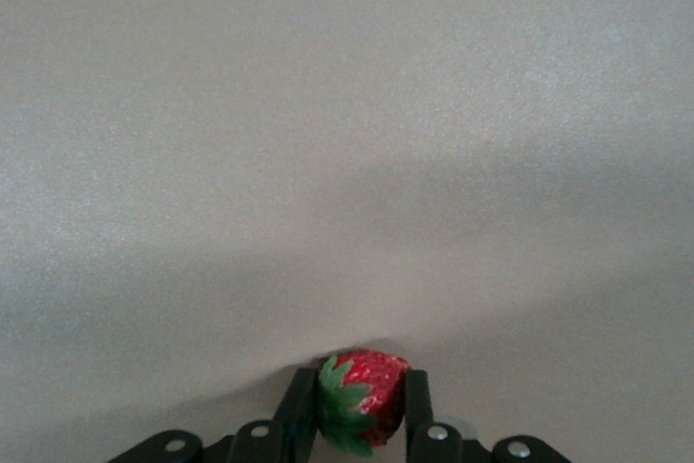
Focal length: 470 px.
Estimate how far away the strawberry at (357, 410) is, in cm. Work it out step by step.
Real span ≈ 3.2 cm
Endpoints: (352, 452), (366, 349)
Span in pixels = sqrt((366 - 352)^2 + (452 - 349)^2) = 104 px
Distance from the camera = focal length * real span / span in pixels = 470 * 3.2 / 104 = 14.5 cm
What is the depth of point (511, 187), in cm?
16.5
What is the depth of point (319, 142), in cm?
15.5
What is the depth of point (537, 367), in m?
0.172
